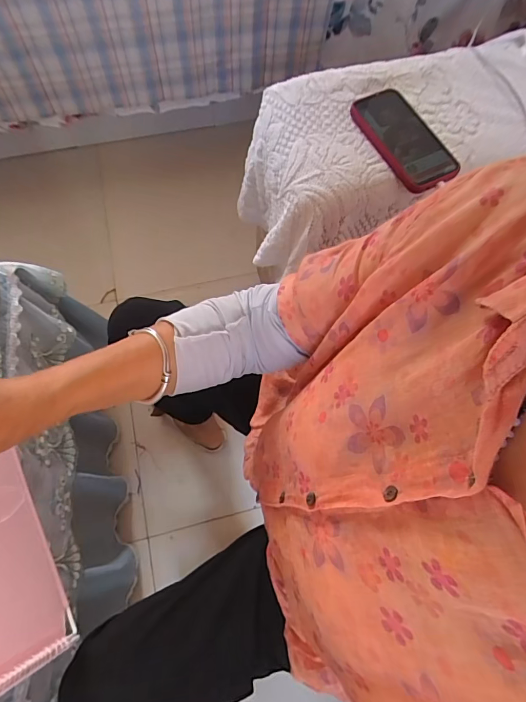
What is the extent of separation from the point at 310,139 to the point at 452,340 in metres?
0.45

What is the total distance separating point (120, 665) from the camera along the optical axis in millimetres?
418

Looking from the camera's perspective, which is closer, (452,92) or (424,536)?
(424,536)

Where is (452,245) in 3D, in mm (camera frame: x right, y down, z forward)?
(110, -61, 230)

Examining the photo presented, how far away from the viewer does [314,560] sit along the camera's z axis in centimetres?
27.6

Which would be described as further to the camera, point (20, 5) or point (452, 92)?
point (20, 5)

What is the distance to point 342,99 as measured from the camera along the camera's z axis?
23.01 inches

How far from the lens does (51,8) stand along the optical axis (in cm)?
76.9

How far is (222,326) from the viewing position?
35.9 centimetres

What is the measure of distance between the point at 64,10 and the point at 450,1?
2.872 feet

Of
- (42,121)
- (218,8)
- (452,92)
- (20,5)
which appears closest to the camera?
(452,92)

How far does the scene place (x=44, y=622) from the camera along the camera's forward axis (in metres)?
0.42

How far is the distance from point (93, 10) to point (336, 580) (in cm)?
107.1

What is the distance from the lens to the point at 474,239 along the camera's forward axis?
22.0cm

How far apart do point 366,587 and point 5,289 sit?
25.08 inches

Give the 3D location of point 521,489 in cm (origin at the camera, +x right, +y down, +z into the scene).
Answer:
(11.6, 6.2, 17.8)

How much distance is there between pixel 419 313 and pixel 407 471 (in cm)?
9.3

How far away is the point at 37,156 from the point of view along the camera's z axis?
130.1 centimetres

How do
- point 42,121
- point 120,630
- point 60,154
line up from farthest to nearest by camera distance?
point 60,154
point 42,121
point 120,630

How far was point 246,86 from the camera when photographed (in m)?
1.02

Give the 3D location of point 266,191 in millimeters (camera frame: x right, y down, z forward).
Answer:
(6, -260, 643)

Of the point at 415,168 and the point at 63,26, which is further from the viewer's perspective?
the point at 63,26

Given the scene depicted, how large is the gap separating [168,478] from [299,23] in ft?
3.60
